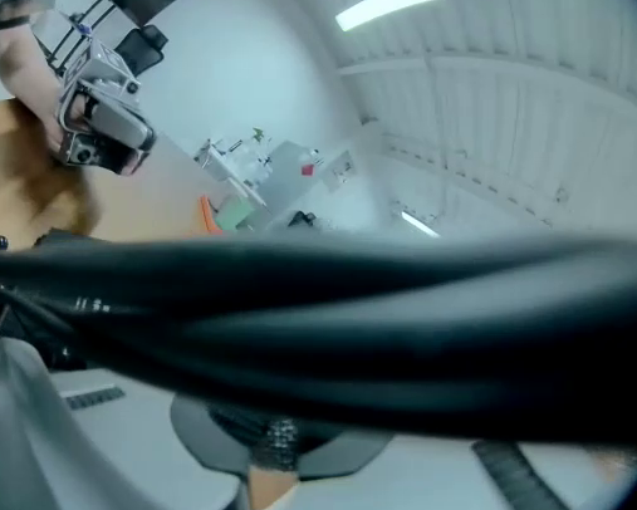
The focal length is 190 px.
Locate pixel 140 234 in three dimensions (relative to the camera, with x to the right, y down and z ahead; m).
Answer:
(-0.272, -0.026, 0.215)

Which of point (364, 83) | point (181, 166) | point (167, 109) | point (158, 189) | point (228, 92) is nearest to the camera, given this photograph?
point (158, 189)

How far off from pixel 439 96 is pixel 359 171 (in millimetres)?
1979

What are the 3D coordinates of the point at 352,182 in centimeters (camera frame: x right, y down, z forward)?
(68.8, -140.3, 355.9)

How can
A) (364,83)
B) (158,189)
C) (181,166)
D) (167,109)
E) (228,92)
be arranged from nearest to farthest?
1. (158,189)
2. (181,166)
3. (167,109)
4. (228,92)
5. (364,83)

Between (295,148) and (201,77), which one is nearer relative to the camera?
(201,77)

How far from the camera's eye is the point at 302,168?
8.088 feet

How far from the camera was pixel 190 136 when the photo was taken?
66.87 inches

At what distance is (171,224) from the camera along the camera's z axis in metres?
0.306

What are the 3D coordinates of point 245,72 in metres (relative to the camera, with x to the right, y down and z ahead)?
(-0.835, -2.265, 1.616)

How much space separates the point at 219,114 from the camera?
175.5cm

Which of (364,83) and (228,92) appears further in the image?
(364,83)

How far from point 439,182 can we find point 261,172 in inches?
118.58

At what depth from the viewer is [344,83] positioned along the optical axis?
2.376 metres

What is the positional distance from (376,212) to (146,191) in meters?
4.639

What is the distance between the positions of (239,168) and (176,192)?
4.286ft

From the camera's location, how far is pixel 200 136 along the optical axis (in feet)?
5.802

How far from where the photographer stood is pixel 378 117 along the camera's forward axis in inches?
110.94

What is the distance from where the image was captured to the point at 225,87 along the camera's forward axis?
5.257ft

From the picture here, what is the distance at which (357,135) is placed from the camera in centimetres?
304.1

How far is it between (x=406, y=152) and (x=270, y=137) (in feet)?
8.025

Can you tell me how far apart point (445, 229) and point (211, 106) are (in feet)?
14.988

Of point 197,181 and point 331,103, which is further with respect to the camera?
point 331,103
